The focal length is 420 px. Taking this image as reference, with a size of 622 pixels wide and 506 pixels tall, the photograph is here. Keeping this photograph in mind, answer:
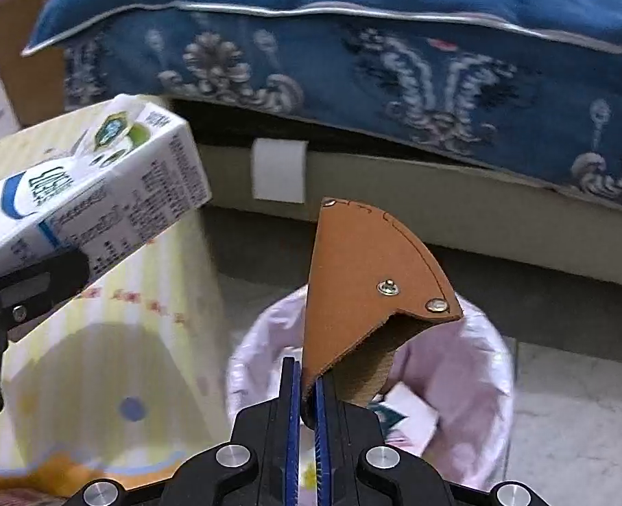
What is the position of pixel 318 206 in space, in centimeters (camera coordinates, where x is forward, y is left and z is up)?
(69.1, -1.2, 7.6)

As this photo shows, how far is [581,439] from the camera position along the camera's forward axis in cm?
54.7

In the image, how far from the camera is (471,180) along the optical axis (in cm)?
57.0

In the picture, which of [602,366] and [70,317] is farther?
[602,366]

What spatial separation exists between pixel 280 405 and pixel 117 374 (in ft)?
0.552

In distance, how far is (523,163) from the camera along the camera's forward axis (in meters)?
0.487

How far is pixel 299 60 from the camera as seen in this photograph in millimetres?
490

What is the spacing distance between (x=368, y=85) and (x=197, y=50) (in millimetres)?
244

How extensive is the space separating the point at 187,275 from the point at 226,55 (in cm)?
32.6

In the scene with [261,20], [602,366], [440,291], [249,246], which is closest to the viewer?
[440,291]

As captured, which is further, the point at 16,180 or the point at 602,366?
the point at 602,366

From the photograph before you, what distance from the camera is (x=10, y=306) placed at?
0.105 meters

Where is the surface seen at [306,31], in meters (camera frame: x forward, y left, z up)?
(0.457, 0.005, 0.265)

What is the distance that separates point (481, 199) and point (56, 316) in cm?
55.9

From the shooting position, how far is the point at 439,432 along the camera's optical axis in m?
0.474

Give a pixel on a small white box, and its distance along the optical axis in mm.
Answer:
(411, 415), 483 mm

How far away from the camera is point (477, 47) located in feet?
1.341

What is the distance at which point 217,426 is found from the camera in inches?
11.42
